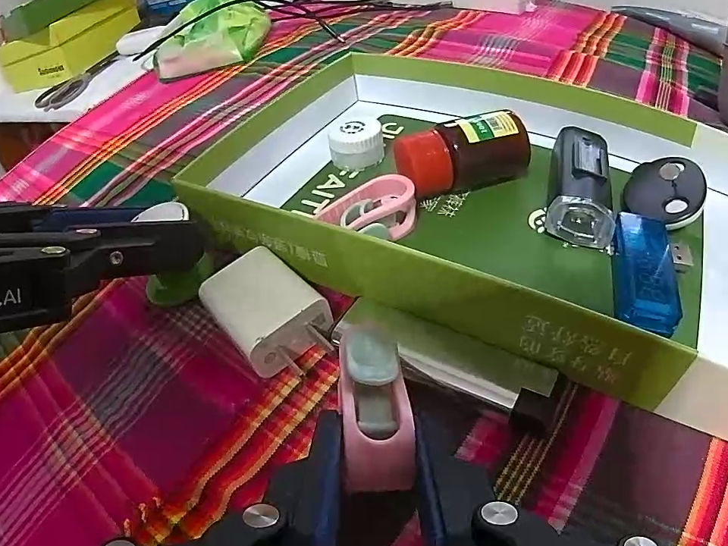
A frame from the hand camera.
To narrow the gap between the white charger plug and the pink clip by nudging only the pink clip, which side of the pink clip do you touch, right or left, in the camera's view?
=> right
Measured horizontally, which is nearer the right border of the photo: the black key fob or the red-capped brown bottle at 467,152?
=> the black key fob
Moving a pointer leftward across the image, is the pink clip reached after the black key fob?
=> yes
For which would a laser rangefinder at the camera measure a longer light flight time: the black key fob or the pink clip?
=> the black key fob
Suppose the wrist-camera picture is spun 180 degrees. Of the pink clip or the black key fob, which ends up closer to the image's top?
=> the pink clip
